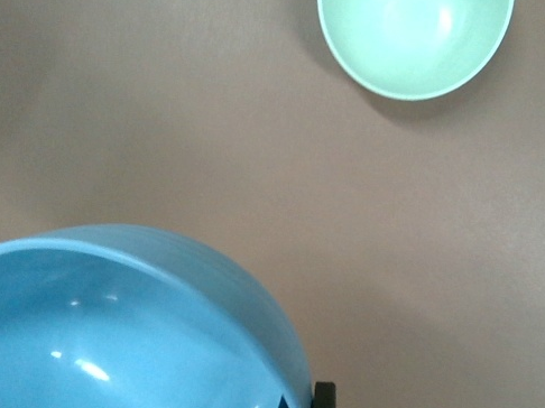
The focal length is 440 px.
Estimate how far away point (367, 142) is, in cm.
37.6
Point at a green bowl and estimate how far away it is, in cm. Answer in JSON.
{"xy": [409, 42], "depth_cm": 34.7}
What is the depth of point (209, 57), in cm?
35.9
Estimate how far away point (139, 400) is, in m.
0.183
